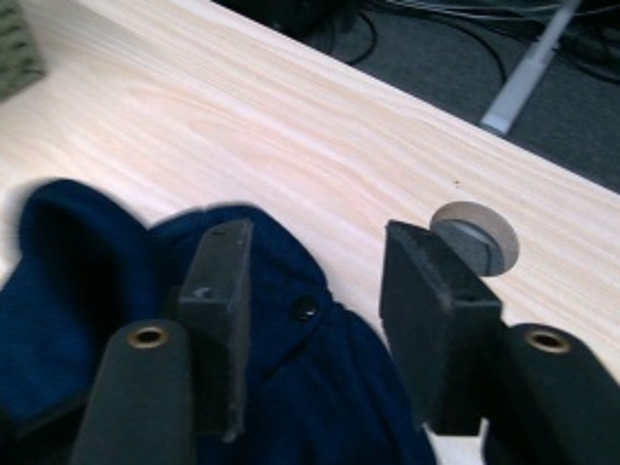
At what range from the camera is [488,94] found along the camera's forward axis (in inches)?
57.25

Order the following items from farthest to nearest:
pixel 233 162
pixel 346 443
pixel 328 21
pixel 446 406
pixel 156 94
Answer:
1. pixel 328 21
2. pixel 156 94
3. pixel 233 162
4. pixel 346 443
5. pixel 446 406

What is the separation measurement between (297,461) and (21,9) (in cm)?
29.1

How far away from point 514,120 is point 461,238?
1.253 meters

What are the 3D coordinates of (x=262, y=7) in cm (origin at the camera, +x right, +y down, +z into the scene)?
(-12.6, -58.6, 123.4)

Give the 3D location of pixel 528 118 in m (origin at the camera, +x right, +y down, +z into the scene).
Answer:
(0.614, -0.324, 1.411)

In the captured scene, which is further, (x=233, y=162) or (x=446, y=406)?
(x=233, y=162)

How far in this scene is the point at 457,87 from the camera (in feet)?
4.785

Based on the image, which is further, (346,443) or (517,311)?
(517,311)

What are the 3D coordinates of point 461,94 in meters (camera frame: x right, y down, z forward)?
(0.441, -0.407, 1.443)

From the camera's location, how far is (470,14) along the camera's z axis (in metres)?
1.683

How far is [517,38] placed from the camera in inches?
64.31

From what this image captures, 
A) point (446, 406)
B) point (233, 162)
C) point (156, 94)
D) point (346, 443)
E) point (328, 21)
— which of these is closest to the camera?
point (446, 406)

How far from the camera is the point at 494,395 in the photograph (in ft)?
0.238

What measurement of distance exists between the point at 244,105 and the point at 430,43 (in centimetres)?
142.9

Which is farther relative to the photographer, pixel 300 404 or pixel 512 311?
pixel 512 311

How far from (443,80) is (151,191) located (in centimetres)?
136.8

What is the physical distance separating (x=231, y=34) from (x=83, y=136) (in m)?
0.141

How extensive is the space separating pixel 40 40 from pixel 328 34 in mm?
1339

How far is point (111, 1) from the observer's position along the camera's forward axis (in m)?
0.364

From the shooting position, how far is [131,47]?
13.24 inches

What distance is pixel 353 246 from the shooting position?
26.5 centimetres

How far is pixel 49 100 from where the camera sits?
11.76 inches
